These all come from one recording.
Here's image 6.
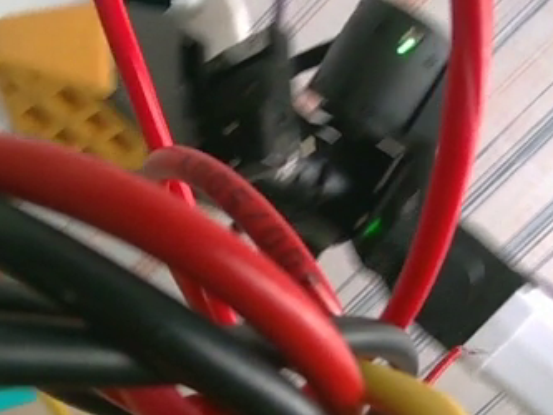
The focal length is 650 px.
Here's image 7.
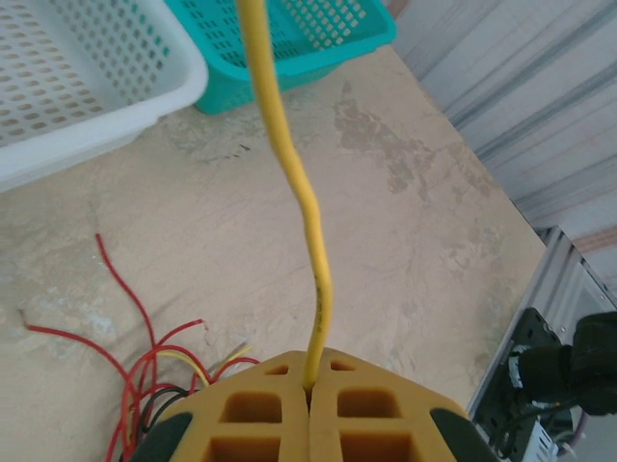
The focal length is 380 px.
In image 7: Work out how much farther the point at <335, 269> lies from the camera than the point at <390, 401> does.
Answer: The additional distance from the camera to the point at <335, 269>, beyond the point at <390, 401>, is 32.8 cm.
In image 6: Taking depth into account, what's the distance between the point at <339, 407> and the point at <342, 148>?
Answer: The 3D distance between the point at <339, 407> and the point at <342, 148> comes to 25.9 cm.
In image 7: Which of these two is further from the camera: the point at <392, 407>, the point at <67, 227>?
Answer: Of the pair the point at <392, 407> and the point at <67, 227>, the one farther out is the point at <67, 227>.
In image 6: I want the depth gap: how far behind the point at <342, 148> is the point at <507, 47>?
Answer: The camera's distance to the point at <507, 47> is greater than its distance to the point at <342, 148> by 44.1 cm.
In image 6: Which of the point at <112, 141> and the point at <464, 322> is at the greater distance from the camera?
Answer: For the point at <112, 141> versus the point at <464, 322>, the deeper object is the point at <464, 322>.
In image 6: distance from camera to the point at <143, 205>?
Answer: The point at <143, 205> lies at roughly 5.3 cm from the camera.
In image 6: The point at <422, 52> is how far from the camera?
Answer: The point at <422, 52> sits 30.6 cm from the camera.
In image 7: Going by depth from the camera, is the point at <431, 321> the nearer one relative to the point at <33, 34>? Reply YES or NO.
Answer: NO
